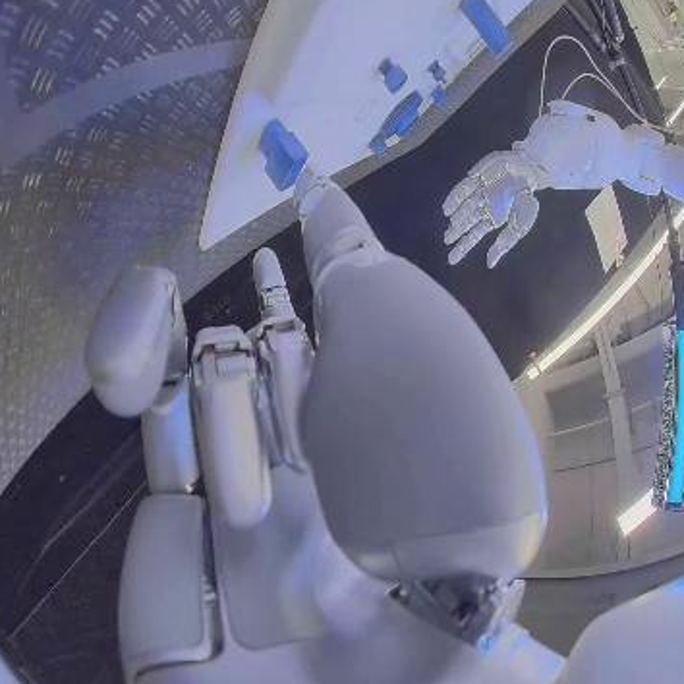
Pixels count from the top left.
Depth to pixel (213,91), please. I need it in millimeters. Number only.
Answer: 76
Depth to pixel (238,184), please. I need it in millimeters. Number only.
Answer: 140
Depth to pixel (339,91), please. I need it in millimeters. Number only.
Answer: 112
